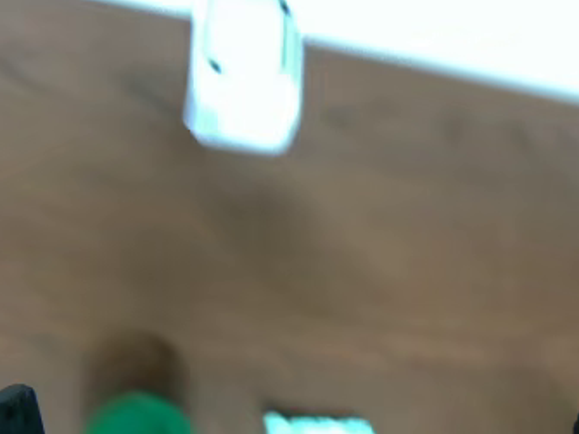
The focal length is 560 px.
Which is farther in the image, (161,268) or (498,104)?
(498,104)

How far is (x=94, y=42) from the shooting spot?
0.515 metres

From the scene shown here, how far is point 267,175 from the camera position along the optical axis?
50.7 cm

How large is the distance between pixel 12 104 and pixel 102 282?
0.171 meters

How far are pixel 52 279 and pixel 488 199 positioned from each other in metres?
0.418

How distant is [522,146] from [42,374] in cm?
53.4

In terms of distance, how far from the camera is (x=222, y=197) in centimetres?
48.2

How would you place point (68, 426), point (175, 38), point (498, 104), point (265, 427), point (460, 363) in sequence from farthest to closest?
point (498, 104) → point (175, 38) → point (460, 363) → point (265, 427) → point (68, 426)

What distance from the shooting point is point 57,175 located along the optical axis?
0.446m

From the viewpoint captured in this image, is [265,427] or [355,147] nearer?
[265,427]

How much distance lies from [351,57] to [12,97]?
1.102ft

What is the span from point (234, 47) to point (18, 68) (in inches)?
7.25

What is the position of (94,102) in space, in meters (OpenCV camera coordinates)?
(-0.167, -0.098, 0.485)

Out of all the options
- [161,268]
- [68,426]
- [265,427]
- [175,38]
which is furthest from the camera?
[175,38]

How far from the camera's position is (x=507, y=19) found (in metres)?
0.616

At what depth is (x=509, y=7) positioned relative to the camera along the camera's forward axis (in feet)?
1.972

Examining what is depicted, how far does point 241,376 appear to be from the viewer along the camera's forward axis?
418mm

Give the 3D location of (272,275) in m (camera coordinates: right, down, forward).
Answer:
(-0.014, 0.048, 0.463)

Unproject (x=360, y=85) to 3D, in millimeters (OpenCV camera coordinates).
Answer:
(75, -139, 595)

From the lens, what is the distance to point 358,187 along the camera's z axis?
53.2 centimetres

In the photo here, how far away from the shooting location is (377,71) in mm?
613

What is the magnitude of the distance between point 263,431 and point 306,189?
213 mm

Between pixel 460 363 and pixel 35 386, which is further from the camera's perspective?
pixel 460 363
